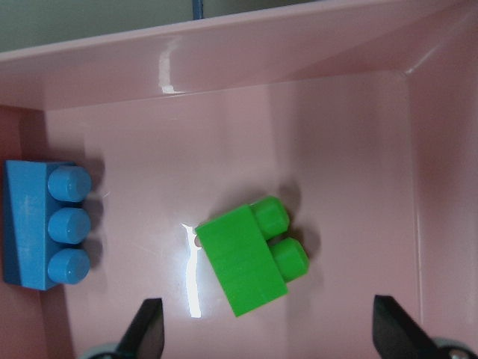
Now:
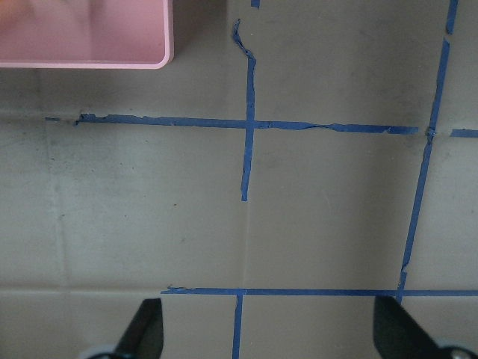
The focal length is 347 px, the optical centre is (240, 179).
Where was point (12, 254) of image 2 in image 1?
out of view
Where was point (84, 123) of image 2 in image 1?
out of view
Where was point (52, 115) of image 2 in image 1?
out of view
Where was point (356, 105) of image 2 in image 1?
out of view
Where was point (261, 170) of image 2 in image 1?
out of view
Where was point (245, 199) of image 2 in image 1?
out of view
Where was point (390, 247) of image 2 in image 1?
out of view
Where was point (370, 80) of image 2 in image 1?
out of view
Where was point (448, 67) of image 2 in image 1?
out of view
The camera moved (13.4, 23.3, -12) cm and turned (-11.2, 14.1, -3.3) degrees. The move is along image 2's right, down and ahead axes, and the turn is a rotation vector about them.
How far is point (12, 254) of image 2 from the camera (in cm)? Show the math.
Match in image 1: out of view, so can't triangulate
Depth by eye ≈ 46.9 cm
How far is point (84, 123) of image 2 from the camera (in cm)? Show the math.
Match in image 1: out of view, so can't triangulate
Depth by eye ≈ 42.8 cm
